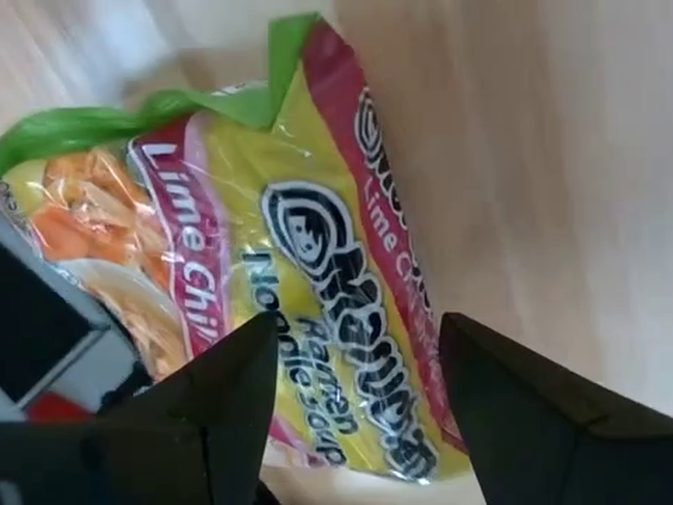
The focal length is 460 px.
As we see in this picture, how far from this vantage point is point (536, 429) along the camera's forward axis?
0.07 meters

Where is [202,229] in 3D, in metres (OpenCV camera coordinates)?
(-0.029, -0.005, 0.098)

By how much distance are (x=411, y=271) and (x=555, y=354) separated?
5.4 cm

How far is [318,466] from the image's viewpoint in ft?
0.44

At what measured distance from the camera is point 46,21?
4.71 inches

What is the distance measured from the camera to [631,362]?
11.8 cm

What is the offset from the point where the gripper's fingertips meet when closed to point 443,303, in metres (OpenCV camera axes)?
(0.024, -0.005, 0.019)

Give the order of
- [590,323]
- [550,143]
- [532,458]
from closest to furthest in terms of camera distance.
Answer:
[532,458], [550,143], [590,323]

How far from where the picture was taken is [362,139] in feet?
0.27

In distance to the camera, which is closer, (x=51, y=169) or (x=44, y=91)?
(x=51, y=169)

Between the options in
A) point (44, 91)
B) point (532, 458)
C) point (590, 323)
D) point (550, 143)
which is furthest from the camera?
point (44, 91)

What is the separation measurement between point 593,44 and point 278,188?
0.06 metres

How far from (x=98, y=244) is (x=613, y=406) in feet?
0.37

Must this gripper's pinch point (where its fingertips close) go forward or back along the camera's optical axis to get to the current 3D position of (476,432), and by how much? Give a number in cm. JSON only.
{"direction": "back", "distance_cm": 2.3}

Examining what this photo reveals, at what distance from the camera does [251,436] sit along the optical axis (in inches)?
3.18

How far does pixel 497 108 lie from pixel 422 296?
0.04 m

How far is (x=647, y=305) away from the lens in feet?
0.35

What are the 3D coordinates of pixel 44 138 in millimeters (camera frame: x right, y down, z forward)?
(-69, -27, 104)

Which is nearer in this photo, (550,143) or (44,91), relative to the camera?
(550,143)

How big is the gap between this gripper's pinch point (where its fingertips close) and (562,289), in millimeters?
50

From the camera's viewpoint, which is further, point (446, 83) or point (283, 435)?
point (283, 435)

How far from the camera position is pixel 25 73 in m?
0.13

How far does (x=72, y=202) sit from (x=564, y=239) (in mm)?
117

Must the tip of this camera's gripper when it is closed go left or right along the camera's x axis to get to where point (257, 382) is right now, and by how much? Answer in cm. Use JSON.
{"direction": "left", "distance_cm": 2.1}

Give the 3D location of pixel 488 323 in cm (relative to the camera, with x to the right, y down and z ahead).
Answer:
(4.2, 2.0, 12.7)

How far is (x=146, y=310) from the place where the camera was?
0.12 metres
